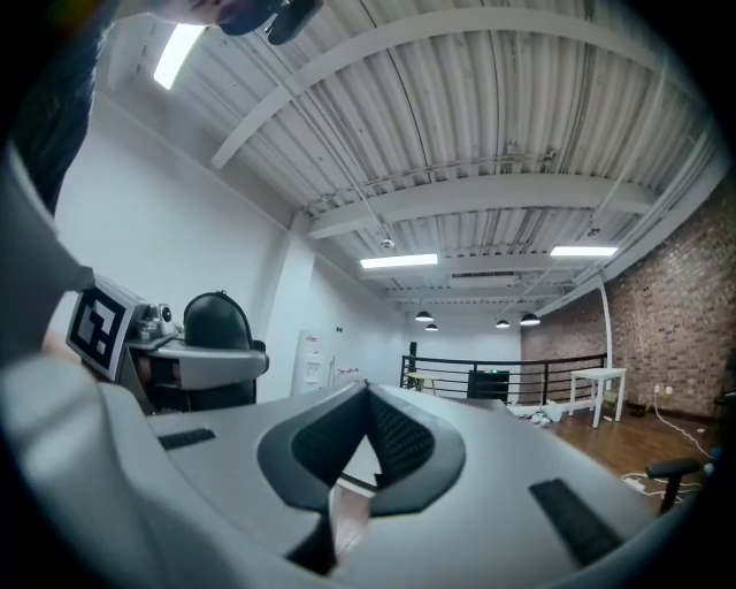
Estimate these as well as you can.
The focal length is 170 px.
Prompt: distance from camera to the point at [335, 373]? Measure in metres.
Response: Somewhere near 3.472 metres.

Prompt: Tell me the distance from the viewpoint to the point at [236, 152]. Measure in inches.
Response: Looks like 58.4 inches.

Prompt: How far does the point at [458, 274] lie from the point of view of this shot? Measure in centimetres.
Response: Approximately 371.0 centimetres.

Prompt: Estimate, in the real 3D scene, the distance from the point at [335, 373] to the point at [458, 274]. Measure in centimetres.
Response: Roughly 350.5 centimetres.

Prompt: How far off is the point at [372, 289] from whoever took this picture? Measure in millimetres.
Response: The camera is 4982 millimetres from the point at [372, 289].

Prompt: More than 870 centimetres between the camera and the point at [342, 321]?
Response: nope

